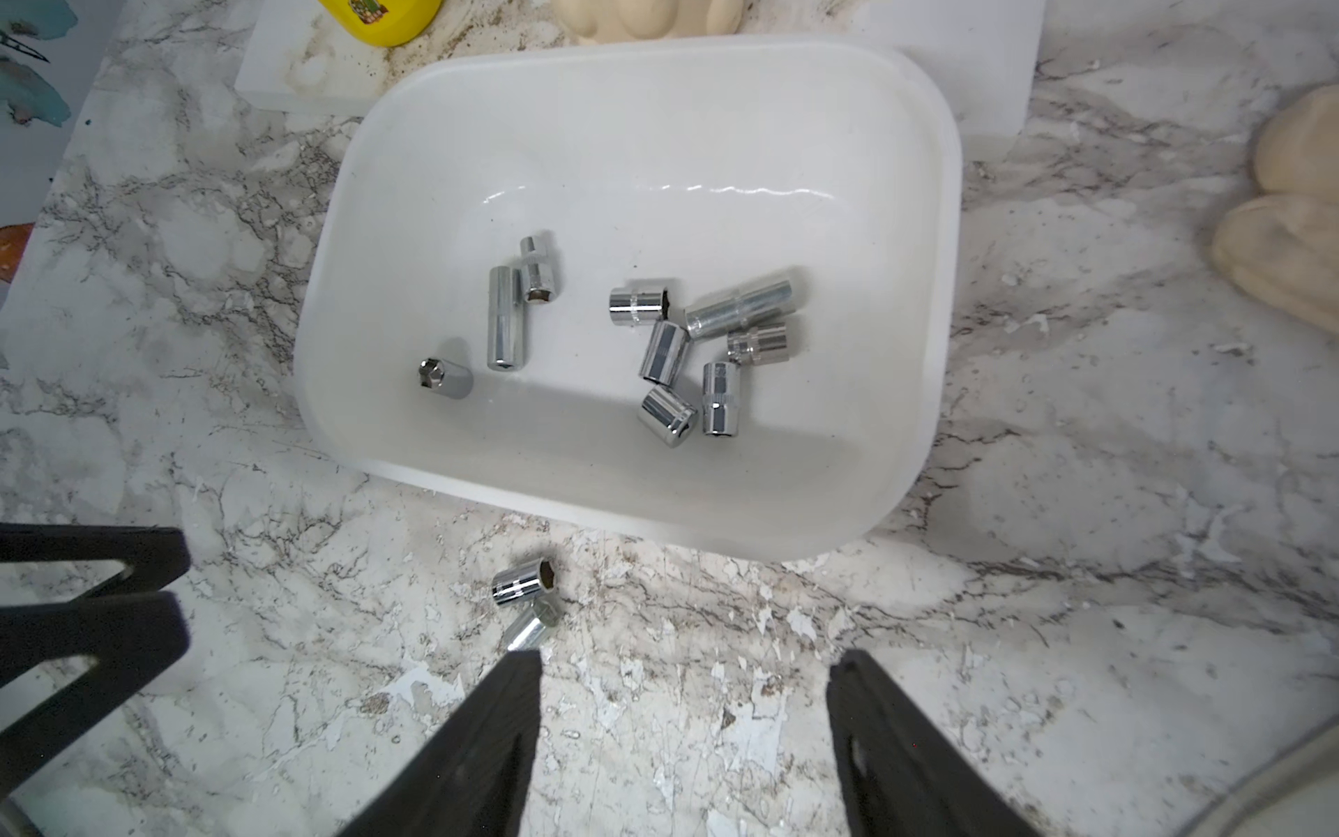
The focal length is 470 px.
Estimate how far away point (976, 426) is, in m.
0.188
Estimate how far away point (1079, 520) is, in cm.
17.5
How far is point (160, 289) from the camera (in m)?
0.326
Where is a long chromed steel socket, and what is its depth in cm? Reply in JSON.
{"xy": [741, 306], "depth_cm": 20.3}
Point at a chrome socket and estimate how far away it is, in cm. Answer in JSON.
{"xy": [667, 413], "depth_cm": 20.4}
